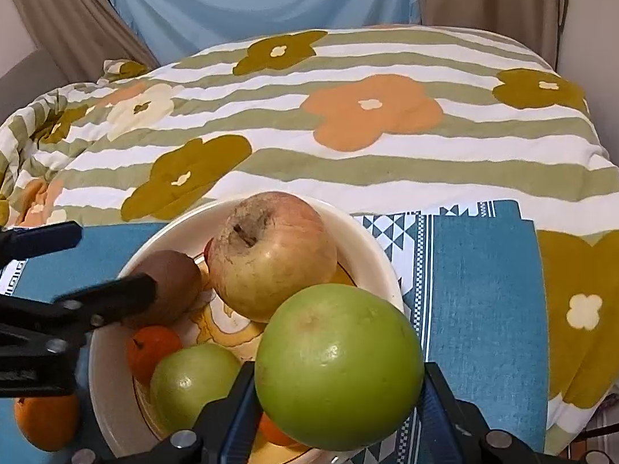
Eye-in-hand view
The physical width of the green apple comes out to 4.8 cm.
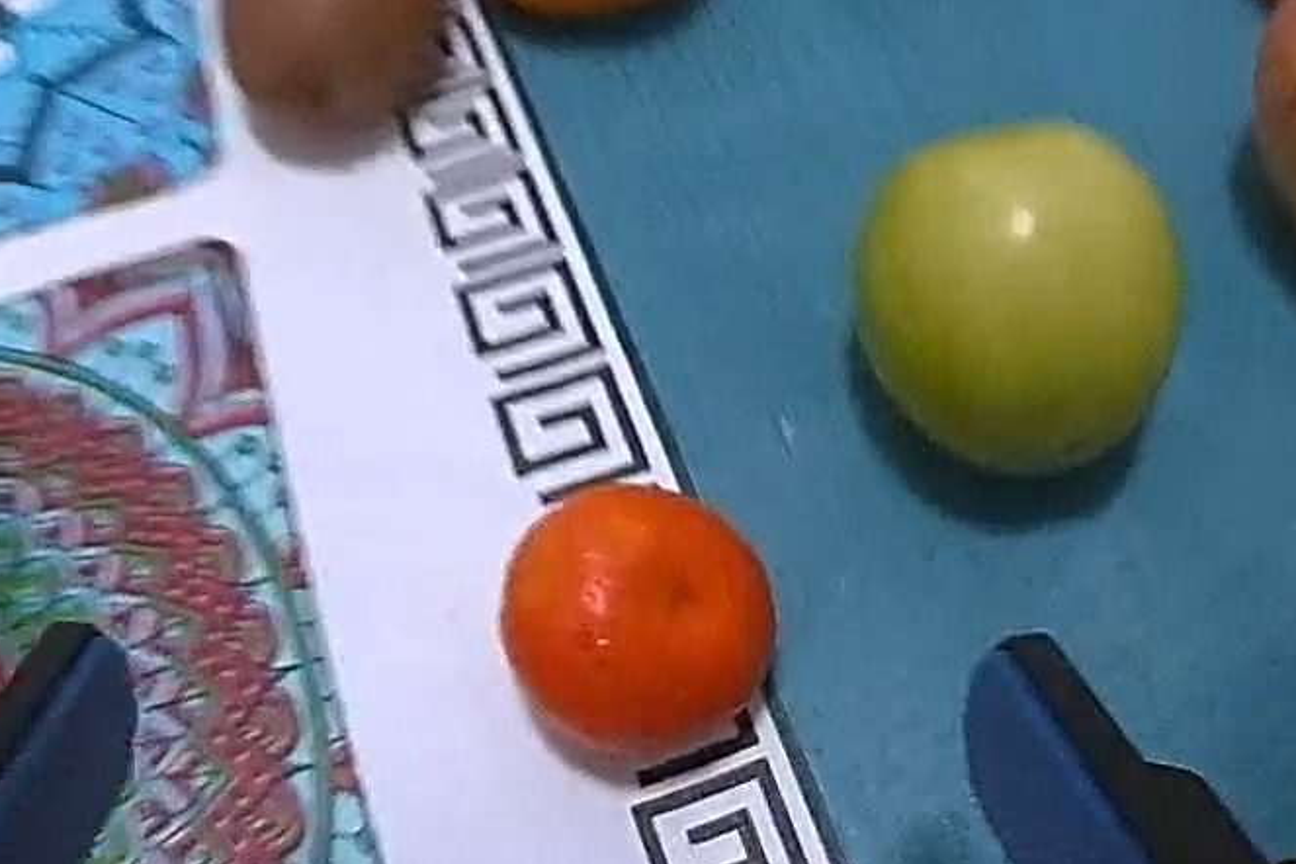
The physical width of the small tangerine comes out to 3.7 cm.
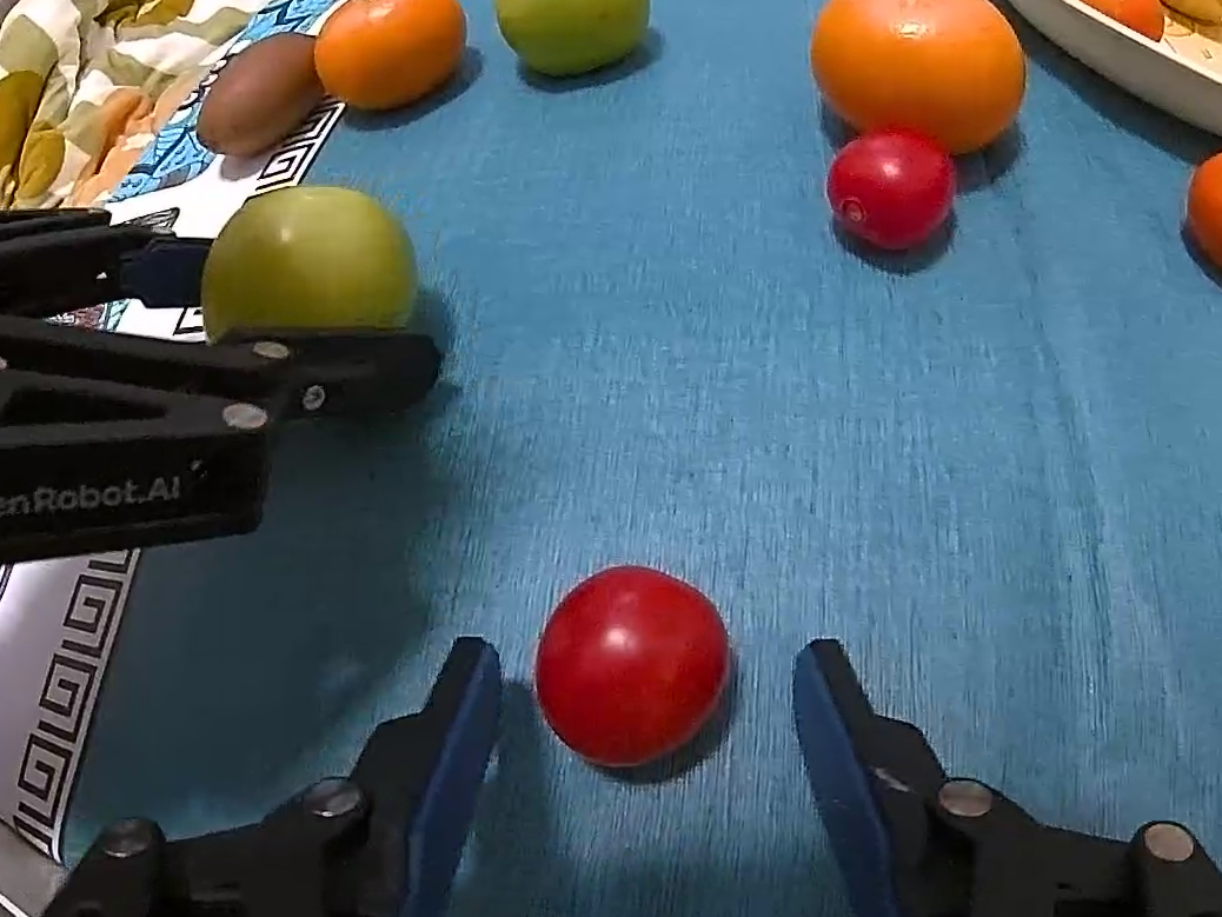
The physical width of the tomato comes out to 3.1 cm.
